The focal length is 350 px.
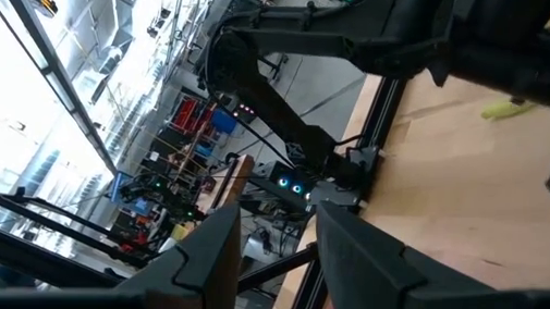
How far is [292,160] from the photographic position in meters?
0.64

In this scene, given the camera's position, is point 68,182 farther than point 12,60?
Yes

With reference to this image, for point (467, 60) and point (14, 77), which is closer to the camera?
point (467, 60)

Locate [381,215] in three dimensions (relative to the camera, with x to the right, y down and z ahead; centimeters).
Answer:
(17.9, 10.4, 61.1)

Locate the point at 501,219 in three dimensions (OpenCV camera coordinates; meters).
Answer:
(0.255, 0.073, 0.416)

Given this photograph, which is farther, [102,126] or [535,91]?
[102,126]

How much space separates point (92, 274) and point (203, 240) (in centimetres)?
53.5

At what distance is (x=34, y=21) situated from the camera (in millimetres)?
2057

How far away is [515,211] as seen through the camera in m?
0.41

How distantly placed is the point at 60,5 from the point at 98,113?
149.3 centimetres

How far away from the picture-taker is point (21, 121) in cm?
385.1

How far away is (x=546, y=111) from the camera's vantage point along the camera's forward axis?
435 millimetres

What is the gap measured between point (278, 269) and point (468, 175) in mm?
329

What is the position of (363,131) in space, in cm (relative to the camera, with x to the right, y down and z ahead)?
(18.7, -5.0, 77.3)

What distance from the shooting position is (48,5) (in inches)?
123.52

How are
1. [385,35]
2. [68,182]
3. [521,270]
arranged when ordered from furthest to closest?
[68,182] > [521,270] > [385,35]

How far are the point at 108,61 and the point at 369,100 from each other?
181.22 inches

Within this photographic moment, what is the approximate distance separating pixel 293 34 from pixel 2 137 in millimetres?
4677

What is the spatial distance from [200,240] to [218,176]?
7.387ft

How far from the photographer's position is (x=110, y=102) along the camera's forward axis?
15.274 feet

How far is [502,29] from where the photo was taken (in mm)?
282

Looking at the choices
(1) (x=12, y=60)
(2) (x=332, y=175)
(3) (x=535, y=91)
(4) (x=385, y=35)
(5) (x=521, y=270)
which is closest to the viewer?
(3) (x=535, y=91)

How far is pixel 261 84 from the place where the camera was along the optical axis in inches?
20.62
